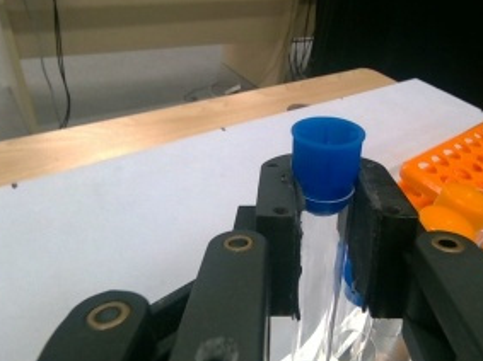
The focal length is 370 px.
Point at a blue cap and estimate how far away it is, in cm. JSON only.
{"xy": [335, 131], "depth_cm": 10.6}
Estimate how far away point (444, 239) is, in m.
0.075
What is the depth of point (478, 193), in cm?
15.1
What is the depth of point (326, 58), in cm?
147.7
